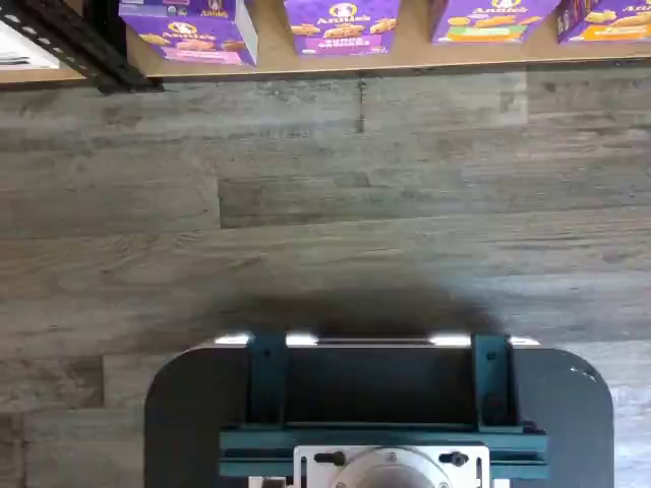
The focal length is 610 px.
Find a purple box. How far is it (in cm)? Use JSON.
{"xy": [190, 31], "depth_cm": 76.4}
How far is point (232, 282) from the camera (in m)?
0.99
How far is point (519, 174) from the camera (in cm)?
98.6
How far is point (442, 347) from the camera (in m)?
0.67
